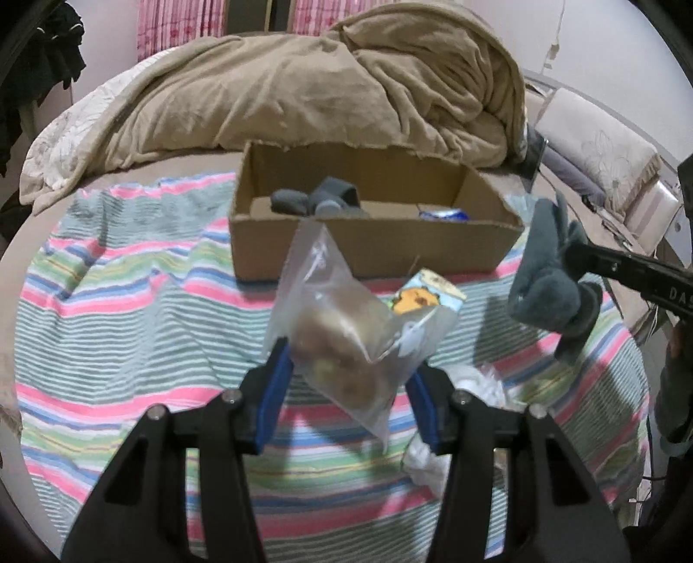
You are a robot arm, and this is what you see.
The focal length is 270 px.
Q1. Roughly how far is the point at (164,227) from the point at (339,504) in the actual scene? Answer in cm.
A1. 30.4

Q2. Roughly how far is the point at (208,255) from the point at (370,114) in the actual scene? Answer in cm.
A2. 37.9

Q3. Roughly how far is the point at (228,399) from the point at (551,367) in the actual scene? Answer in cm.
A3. 27.5

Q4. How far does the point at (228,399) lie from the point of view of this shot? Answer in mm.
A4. 73

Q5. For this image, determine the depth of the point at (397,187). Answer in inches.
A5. 11.3

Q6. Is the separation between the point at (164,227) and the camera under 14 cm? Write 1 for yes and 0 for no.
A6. 0

